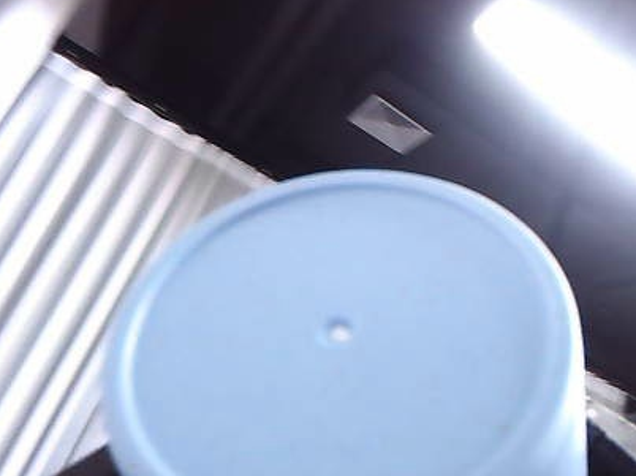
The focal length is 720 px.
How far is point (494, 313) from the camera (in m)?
0.087
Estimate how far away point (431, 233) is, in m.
0.096
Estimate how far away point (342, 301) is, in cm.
9.0
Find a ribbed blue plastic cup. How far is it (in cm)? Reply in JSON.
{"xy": [345, 407], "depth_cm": 8.1}
